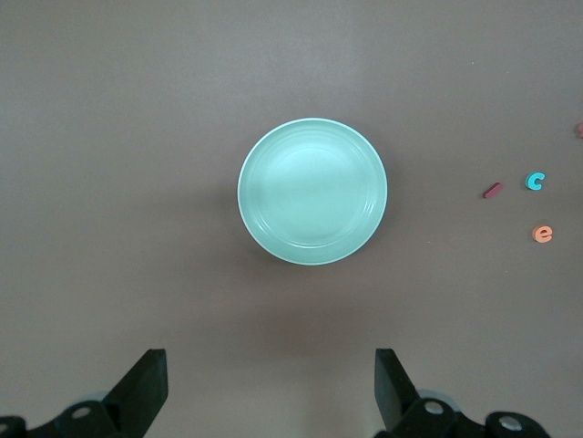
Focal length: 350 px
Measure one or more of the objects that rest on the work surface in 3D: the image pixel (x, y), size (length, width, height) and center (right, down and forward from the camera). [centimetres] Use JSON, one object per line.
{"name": "turquoise plate", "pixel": [311, 191], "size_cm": [19.1, 19.1, 2.2], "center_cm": [2.7, -3.4, 48.1]}

